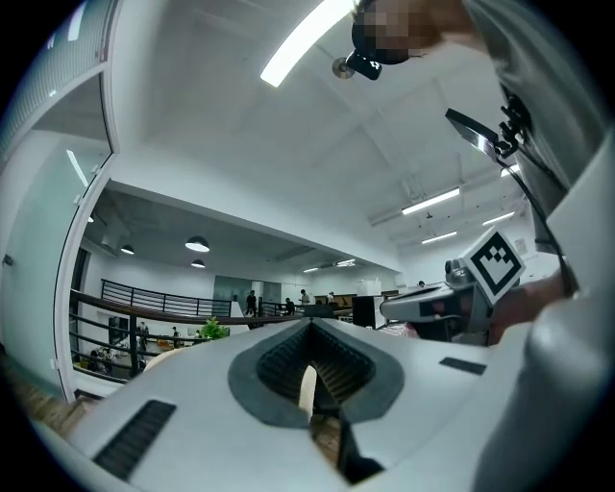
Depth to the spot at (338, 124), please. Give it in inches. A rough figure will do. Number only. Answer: 78
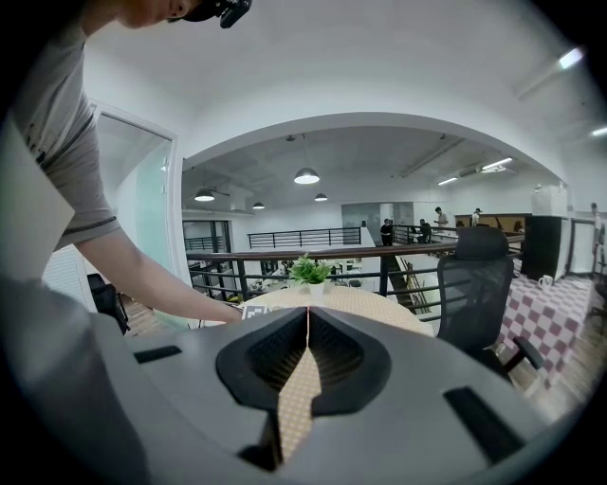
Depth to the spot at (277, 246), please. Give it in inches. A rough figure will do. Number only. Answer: 284
